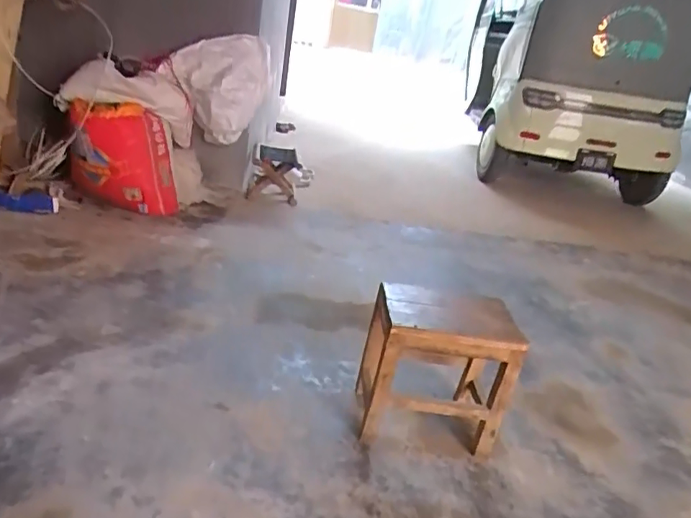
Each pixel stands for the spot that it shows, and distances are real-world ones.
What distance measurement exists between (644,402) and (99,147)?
195.7cm

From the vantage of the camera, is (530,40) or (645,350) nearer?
(645,350)

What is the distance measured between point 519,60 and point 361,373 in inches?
74.14

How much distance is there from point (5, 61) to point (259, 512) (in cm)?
174.7

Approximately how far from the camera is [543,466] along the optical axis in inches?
45.82

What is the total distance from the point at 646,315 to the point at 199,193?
1.725 m

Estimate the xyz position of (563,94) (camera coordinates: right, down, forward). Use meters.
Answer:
(1.006, -0.762, 2.507)

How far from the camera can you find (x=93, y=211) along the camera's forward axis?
6.580 ft

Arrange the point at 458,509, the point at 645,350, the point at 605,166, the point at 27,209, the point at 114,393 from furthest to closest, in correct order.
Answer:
the point at 605,166 > the point at 27,209 > the point at 645,350 > the point at 114,393 > the point at 458,509

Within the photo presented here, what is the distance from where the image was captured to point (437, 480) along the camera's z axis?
3.384 feet

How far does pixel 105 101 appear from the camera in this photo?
1.952m

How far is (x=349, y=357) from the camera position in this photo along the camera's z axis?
4.635 feet

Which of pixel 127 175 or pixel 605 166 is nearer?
pixel 127 175

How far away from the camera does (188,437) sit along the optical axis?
3.463ft

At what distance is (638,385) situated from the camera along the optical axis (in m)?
1.361

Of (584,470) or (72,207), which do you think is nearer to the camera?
(584,470)

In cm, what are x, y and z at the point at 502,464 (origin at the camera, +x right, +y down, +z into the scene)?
(33.8, 44.7, 116.6)

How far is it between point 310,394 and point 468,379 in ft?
1.193

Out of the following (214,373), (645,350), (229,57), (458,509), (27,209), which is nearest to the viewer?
(458,509)

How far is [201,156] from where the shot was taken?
2.579 meters

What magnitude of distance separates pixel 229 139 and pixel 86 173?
61.2 centimetres

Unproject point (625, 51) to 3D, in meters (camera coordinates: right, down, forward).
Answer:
(1.212, -0.901, 2.360)

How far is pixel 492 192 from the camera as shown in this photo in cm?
286.3
